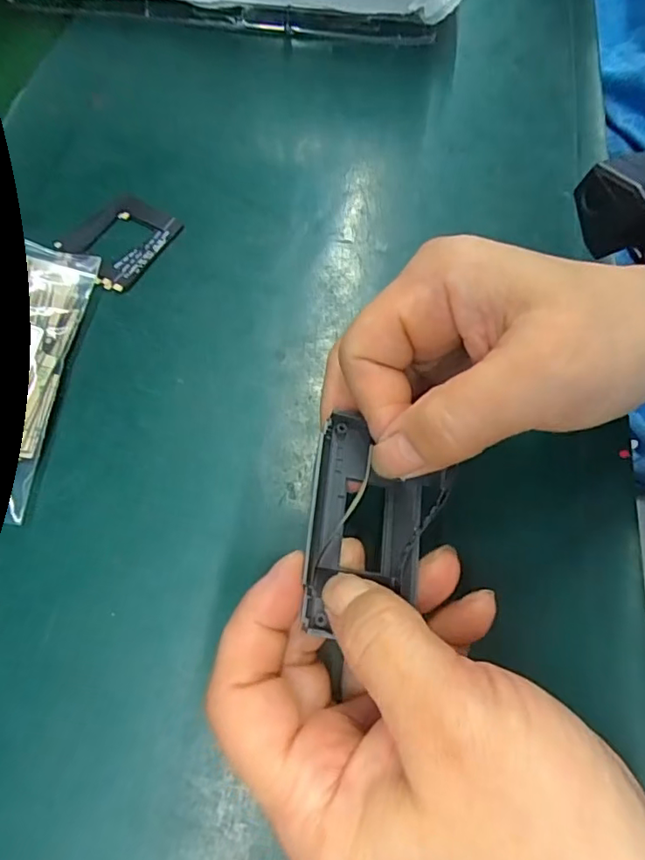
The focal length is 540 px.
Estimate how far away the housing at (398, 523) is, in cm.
18.4
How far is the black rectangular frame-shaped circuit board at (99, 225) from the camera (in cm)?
28.5
